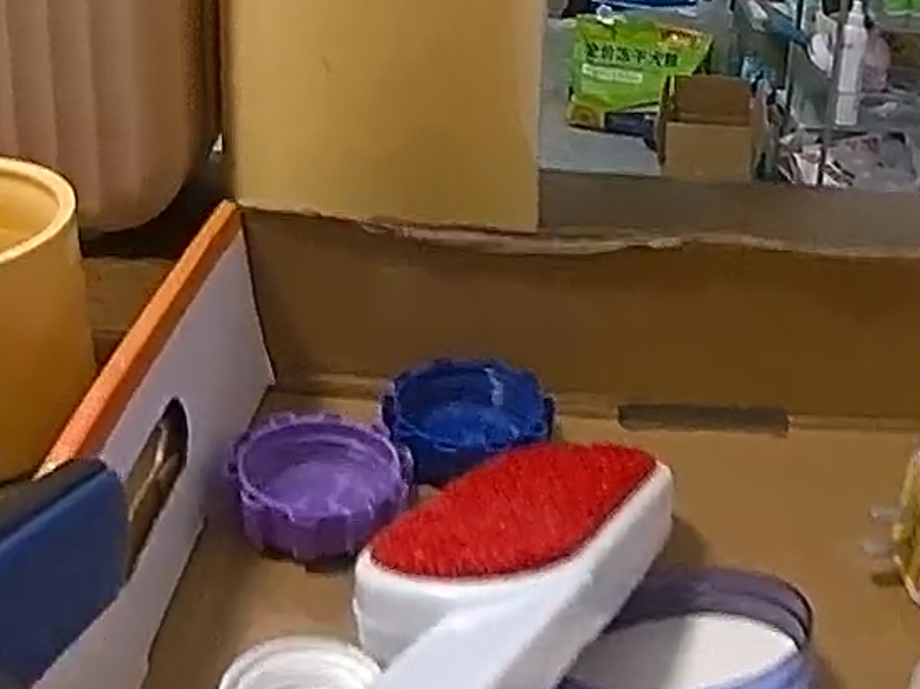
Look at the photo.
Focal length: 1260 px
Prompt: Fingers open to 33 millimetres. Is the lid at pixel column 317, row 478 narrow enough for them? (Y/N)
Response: N.

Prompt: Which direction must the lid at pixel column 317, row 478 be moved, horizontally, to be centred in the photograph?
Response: Right.

